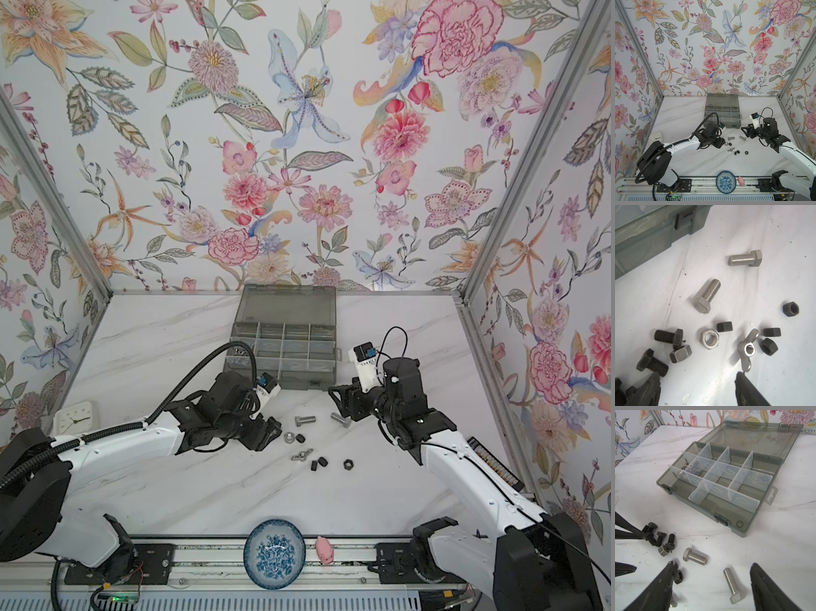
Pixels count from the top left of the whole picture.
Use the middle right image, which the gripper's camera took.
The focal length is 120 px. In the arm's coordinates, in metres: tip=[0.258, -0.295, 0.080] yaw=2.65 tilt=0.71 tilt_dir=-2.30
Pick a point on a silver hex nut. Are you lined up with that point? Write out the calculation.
Silver hex nut: at (709, 339)
Where the gripper would land if lowered vertically: (686, 363)
Offset right in the picture ≈ 0.033 m
Offset up in the picture ≈ 0.030 m
Picture right, in the arm's axes = (cos(yaw), sin(yaw)) = (cos(2.65), sin(2.65)) = (-0.882, 0.472)
Picture up, in the arm's axes = (-sin(yaw), cos(yaw)) = (-0.472, -0.882)
Move = offset right · picture right + offset up · picture up = 0.033 · (-0.882, 0.472) + 0.030 · (-0.472, -0.882) = (-0.043, -0.011) m
New position = tip + move = (0.258, -0.295) + (-0.043, -0.011) = (0.215, -0.306) m
Length of the move = √((-0.043)² + (-0.011)²) = 0.044 m
Lined up (within 0.02 m)? 0.044 ≥ 0.02, so no
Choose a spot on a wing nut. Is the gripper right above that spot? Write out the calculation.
Wing nut: at (747, 349)
Where the gripper would land if lowered vertically: (686, 363)
Offset right in the picture ≈ 0.082 m
Offset up in the picture ≈ 0.016 m
Picture right, in the arm's axes = (cos(yaw), sin(yaw)) = (cos(2.65), sin(2.65)) = (-0.882, 0.472)
Picture up, in the arm's axes = (-sin(yaw), cos(yaw)) = (-0.472, -0.882)
Move = offset right · picture right + offset up · picture up = 0.082 · (-0.882, 0.472) + 0.016 · (-0.472, -0.882) = (-0.080, 0.025) m
New position = tip + move = (0.258, -0.295) + (-0.080, 0.025) = (0.178, -0.270) m
Length of the move = √((-0.080)² + 0.025²) = 0.084 m
Lined up (within 0.02 m)? 0.084 ≥ 0.02, so no
